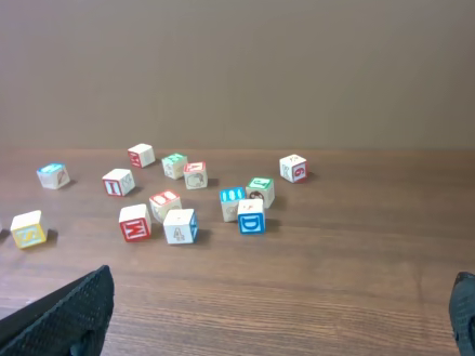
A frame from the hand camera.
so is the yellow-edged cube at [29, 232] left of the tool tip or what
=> yes
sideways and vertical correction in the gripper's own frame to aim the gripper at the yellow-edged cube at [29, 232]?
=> left 307 millimeters and down 182 millimeters
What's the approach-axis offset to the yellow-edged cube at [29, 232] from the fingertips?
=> ~272 millimeters
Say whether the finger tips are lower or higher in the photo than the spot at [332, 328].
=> higher
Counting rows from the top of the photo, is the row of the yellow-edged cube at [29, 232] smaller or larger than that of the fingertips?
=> smaller
